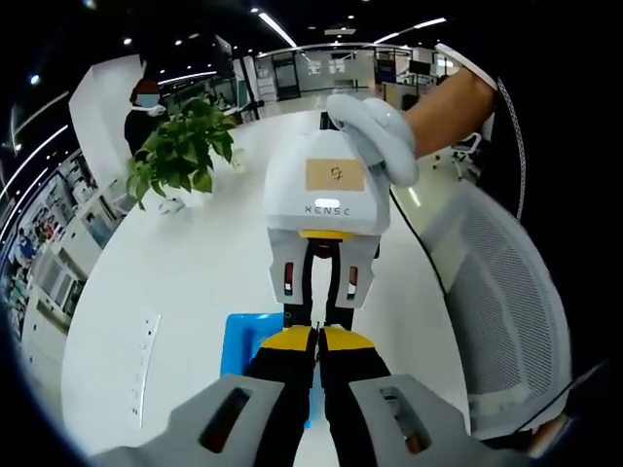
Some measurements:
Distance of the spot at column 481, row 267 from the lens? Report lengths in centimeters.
27.1 centimeters
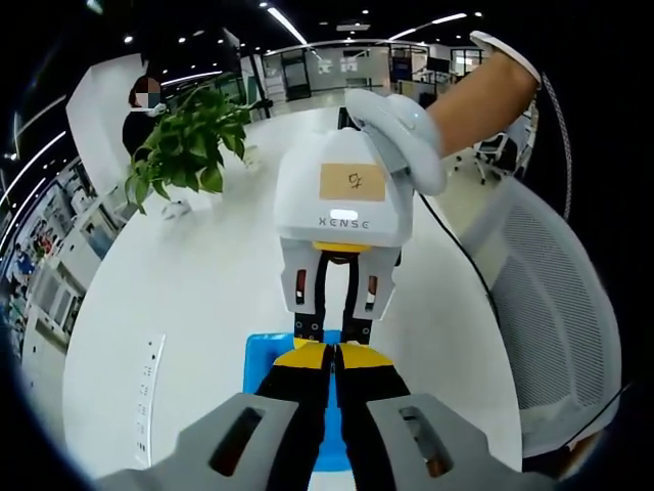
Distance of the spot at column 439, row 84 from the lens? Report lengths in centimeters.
338.7 centimeters
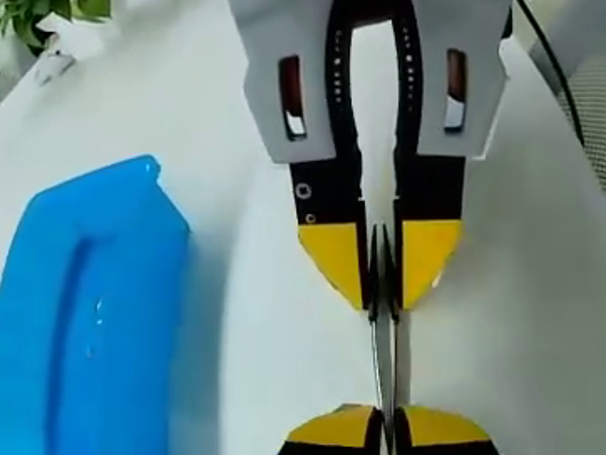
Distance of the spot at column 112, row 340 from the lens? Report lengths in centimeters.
12.1 centimeters
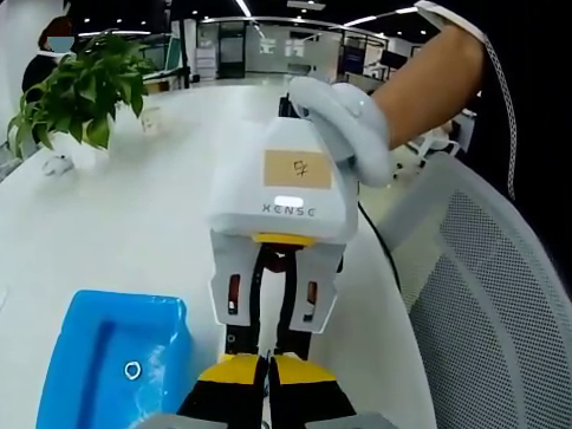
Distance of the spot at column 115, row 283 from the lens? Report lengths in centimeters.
24.3 centimeters
